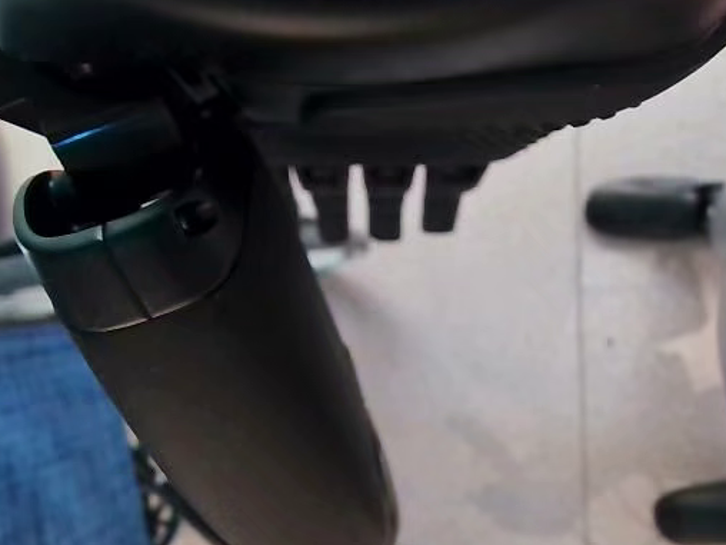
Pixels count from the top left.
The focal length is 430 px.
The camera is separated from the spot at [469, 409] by 25.2 in.
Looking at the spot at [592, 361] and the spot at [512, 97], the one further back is the spot at [592, 361].
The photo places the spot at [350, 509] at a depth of 3.2 in.
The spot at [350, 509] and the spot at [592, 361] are 23.7 in apart.
